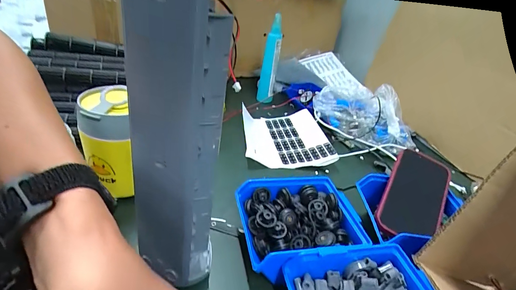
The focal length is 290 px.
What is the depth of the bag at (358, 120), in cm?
61.6
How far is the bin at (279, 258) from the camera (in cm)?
35.8
